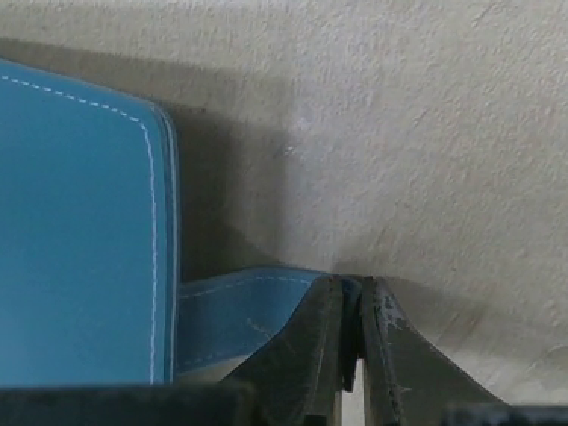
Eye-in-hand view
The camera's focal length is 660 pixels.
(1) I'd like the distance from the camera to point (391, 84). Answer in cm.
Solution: 13.1
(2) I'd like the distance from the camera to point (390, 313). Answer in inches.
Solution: 4.5
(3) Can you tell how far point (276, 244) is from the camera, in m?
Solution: 0.155
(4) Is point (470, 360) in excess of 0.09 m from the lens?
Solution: Yes
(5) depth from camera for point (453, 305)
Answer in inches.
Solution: 5.8
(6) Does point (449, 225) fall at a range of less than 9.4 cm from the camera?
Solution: No
